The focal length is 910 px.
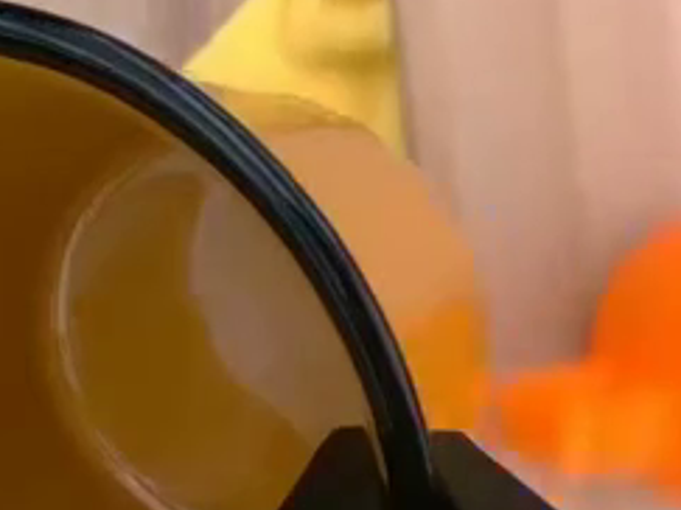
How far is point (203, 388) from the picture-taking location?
16.7 cm

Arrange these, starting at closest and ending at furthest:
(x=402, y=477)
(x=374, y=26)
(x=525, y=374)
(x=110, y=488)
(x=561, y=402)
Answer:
(x=402, y=477) → (x=110, y=488) → (x=561, y=402) → (x=525, y=374) → (x=374, y=26)

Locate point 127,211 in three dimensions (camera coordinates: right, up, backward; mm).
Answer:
(-38, 7, -163)

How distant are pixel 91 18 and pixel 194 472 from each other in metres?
0.273

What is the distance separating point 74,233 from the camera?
161mm

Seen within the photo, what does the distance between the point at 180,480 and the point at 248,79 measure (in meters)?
0.232

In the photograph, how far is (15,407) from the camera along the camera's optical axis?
0.515 ft

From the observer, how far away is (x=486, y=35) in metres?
0.255

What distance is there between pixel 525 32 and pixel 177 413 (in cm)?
15.1

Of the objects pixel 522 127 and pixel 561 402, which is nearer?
pixel 561 402

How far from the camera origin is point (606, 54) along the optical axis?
10.17 inches

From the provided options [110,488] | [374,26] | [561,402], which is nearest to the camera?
[110,488]

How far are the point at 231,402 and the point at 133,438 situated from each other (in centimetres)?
1.9

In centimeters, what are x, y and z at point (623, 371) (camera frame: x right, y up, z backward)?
(6.5, -2.7, -21.1)

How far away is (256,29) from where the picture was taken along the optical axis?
37.9 cm

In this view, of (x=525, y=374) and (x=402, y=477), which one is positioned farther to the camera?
(x=525, y=374)

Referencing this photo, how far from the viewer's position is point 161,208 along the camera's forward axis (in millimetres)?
165

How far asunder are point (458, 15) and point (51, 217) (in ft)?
0.460

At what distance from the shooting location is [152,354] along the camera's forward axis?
167 mm

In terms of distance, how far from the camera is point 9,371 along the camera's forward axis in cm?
15.7

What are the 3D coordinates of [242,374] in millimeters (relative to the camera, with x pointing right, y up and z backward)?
(-18, -22, -167)

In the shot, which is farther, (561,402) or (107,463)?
(561,402)
